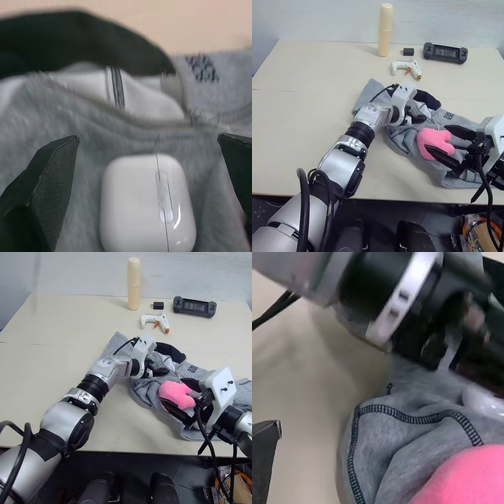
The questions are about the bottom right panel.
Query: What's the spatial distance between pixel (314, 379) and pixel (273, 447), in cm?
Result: About 19.6 centimetres.
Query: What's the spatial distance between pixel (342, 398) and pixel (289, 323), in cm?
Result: About 10.3 centimetres.
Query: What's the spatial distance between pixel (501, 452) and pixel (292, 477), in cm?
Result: About 13.2 centimetres.
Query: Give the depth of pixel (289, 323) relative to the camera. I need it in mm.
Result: About 340 millimetres.
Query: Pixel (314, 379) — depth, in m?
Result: About 0.292 metres.
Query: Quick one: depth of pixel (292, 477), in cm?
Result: About 23.1 centimetres.
